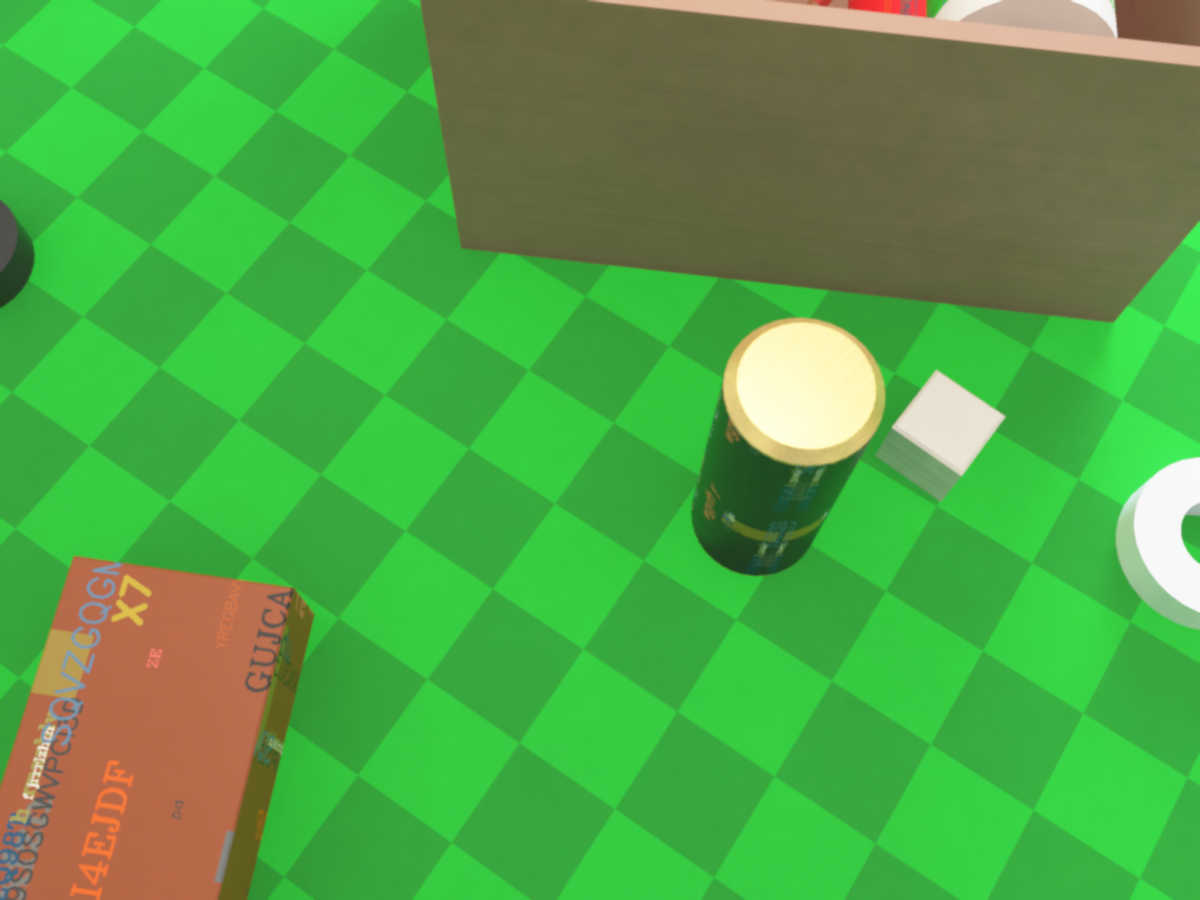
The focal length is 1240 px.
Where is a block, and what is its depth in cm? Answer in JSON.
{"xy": [939, 435], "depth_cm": 50.7}
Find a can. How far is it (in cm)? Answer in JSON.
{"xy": [783, 442], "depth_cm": 39.6}
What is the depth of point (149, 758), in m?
0.446
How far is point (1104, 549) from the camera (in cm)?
52.5
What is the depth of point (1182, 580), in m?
0.501
